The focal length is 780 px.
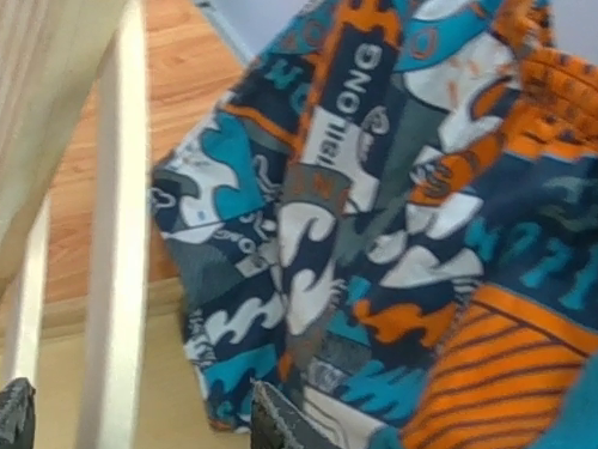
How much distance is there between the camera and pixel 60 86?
176 mm

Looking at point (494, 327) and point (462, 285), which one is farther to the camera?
point (462, 285)

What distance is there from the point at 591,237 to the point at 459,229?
6.1cm

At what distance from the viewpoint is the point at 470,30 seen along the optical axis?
459mm

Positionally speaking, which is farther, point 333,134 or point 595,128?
point 333,134

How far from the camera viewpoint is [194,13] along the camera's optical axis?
102.2cm

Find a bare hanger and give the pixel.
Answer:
(114, 224)

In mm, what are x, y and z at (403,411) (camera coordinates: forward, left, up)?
(418, -53, -98)

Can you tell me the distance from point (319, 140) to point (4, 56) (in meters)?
0.407

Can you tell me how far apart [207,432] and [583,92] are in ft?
1.397

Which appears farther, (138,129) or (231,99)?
(231,99)

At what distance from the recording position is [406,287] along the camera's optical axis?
1.457 ft

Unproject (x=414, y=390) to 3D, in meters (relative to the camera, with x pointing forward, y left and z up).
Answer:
(0.424, -0.059, -0.089)

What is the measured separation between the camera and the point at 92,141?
31.75 inches

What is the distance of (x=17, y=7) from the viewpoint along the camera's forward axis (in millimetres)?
180

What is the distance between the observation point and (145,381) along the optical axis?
66.3 cm

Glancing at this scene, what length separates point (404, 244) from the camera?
47.0cm

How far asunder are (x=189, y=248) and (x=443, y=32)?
1.099ft
